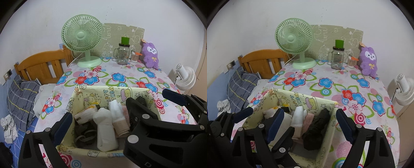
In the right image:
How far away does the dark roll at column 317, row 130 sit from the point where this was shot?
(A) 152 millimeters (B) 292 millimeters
(A) 152 millimeters

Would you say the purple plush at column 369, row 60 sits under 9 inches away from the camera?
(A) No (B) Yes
(A) No

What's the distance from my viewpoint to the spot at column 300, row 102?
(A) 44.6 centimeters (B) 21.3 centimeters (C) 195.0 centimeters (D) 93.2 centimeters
(B) 21.3 centimeters

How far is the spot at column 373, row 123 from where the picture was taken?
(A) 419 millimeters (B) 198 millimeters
(B) 198 millimeters

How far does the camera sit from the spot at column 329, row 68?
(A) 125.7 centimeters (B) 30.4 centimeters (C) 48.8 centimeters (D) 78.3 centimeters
(C) 48.8 centimeters

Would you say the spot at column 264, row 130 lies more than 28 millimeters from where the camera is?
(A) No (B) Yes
(B) Yes

